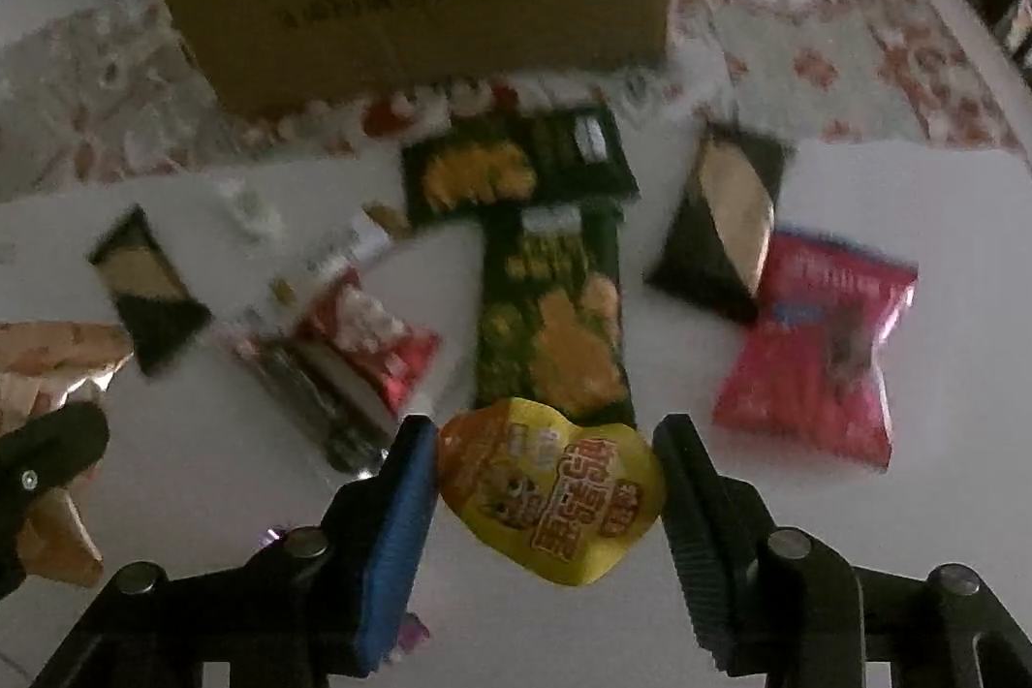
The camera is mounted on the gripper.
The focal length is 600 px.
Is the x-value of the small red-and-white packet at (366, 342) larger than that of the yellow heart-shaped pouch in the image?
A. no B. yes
A.
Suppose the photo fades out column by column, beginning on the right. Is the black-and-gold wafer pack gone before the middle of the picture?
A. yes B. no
A.
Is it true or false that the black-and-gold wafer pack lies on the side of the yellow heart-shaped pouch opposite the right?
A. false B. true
A.
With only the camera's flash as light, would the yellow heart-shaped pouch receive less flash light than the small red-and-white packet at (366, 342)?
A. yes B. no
B.
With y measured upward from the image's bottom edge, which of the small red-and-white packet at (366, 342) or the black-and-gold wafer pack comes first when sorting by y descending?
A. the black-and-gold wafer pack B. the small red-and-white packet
A.
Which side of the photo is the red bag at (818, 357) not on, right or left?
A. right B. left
B.
